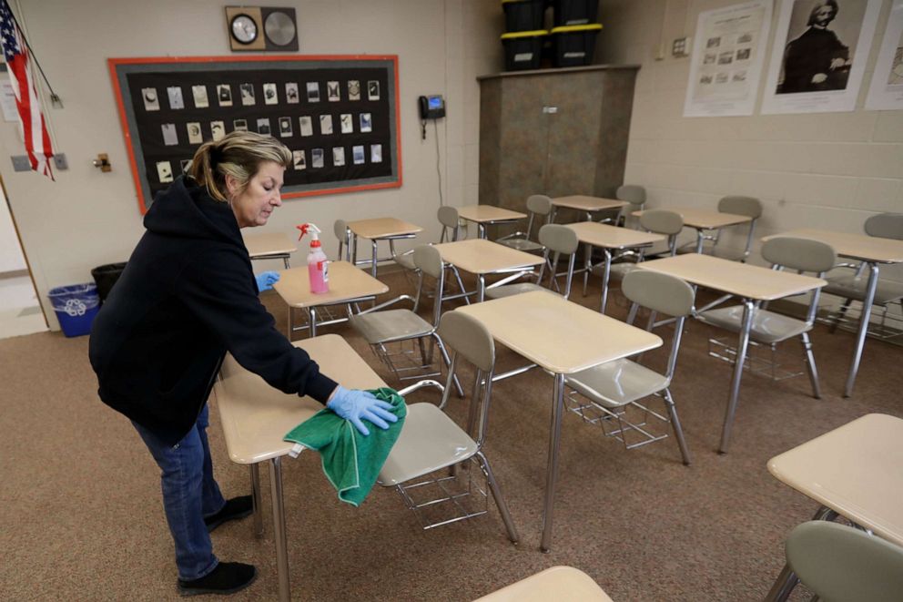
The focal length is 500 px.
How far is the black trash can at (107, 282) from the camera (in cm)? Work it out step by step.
Opposite edges: (126, 262), (99, 304)
True span parallel to the image plane ≈ 38.0 cm
Span in the image = √((126 - 99)² + (304 - 262)²) = 50 px
Distance = focal length × true span / span in the image = 500 × 38.0 / 50 = 380.0 cm
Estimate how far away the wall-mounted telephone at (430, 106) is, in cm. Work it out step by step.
Opposite edges: (418, 107), (446, 107)
True span parallel to the image plane ≈ 27.4 cm
Span in the image = 446 - 418 = 28 px
Distance = focal length × true span / span in the image = 500 × 27.4 / 28 = 489.3 cm
